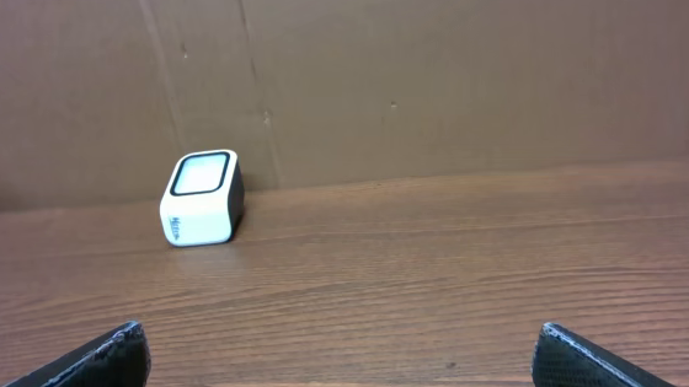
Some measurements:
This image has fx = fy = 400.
Which is the more distant of the point at column 267, row 32 and the point at column 497, row 243?
The point at column 267, row 32.
how far away is the scanner located at column 203, row 198 from the point at column 52, row 304
I need it in millimeters. A rough figure will do.
201 millimeters.
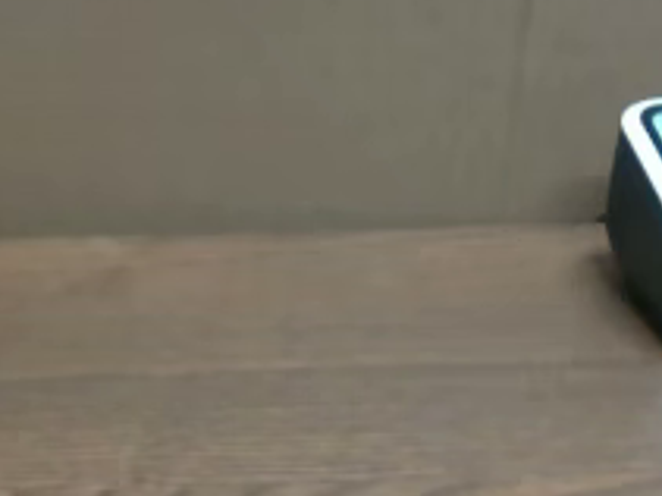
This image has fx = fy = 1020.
Which is the more distant of the point at column 553, row 58 and the point at column 58, row 456?
The point at column 553, row 58.
how far away is the point at column 164, row 92 from the point at column 553, row 58
I need it in millimeters. A rough figure will do.
224 millimeters.
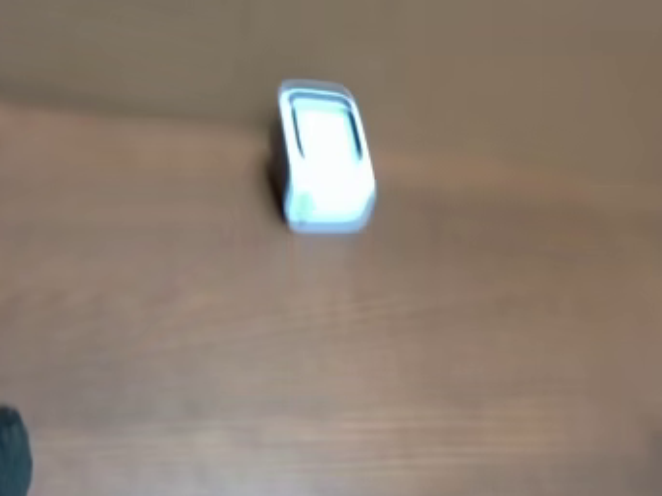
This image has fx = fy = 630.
Which is the more distant of the scanner located at column 327, row 157 and the point at column 163, row 444?
The scanner located at column 327, row 157.
how far away is the point at column 27, row 276 from the scanner located at column 327, row 157
I need it in millimeters. A rough figure will do.
287 millimeters.
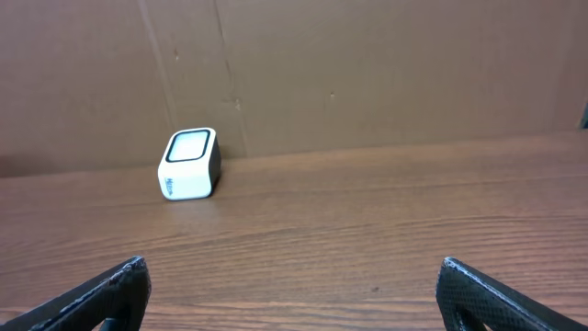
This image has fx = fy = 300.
Which is the more distant of the point at column 57, row 253 and the point at column 179, row 77?
The point at column 179, row 77.
how far away is the point at column 57, row 253 from the brown cardboard wall located at column 368, row 74
I need it in millimeters. A rough figure will do.
584 millimeters.
